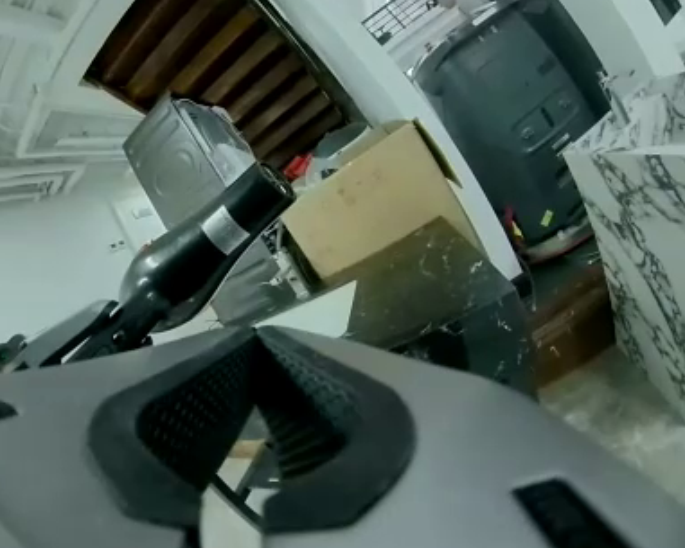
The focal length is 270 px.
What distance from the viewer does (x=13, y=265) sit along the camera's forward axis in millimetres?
1285

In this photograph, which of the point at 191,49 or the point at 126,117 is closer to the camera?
the point at 191,49

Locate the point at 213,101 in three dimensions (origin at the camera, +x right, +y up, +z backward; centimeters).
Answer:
(-104.4, 144.0, -179.3)

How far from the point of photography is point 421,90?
109.4 cm

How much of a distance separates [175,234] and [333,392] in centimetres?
19.3

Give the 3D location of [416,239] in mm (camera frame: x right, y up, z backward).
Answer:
(212, 92, -803)

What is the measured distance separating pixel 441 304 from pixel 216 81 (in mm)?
2342

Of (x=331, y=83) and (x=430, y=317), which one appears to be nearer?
(x=430, y=317)

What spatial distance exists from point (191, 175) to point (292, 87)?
1608 millimetres

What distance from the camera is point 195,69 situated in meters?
1.475

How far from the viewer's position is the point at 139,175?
1.194m

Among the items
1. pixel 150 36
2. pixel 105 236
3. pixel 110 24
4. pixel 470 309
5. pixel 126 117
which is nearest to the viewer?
pixel 470 309

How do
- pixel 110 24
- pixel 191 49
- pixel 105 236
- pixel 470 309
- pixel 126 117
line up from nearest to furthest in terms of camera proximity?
pixel 470 309 < pixel 110 24 < pixel 191 49 < pixel 126 117 < pixel 105 236

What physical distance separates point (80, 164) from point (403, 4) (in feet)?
20.893

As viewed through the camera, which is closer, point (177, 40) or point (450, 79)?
point (450, 79)

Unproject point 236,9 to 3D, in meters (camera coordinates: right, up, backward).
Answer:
(-0.642, 1.859, -1.240)

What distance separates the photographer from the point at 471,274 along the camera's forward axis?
1.621ft

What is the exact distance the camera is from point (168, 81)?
1491 millimetres

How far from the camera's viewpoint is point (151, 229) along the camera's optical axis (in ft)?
9.428

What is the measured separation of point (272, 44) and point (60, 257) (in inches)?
109.99

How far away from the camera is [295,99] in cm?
217.7

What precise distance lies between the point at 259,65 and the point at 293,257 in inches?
71.80

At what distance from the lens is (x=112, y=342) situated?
0.167 m
